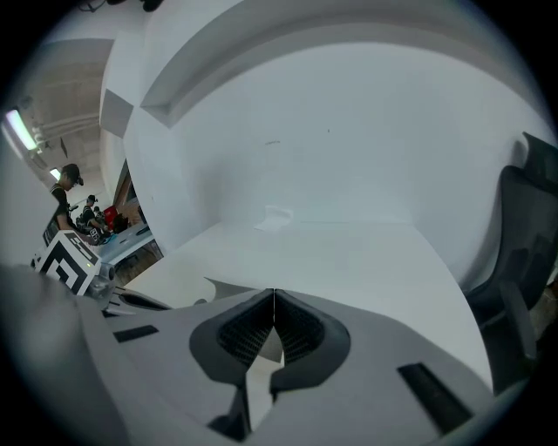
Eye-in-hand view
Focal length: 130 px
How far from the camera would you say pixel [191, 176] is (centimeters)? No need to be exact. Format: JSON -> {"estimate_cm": 59}
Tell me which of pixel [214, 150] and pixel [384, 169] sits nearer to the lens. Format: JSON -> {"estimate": "pixel [384, 169]"}
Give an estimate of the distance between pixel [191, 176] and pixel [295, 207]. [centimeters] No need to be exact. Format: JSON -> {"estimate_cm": 56}
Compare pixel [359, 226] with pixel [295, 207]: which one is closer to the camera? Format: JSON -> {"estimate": "pixel [359, 226]"}
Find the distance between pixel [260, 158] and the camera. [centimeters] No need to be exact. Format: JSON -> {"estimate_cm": 42}
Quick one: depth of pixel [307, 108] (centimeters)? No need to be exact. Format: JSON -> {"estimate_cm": 29}
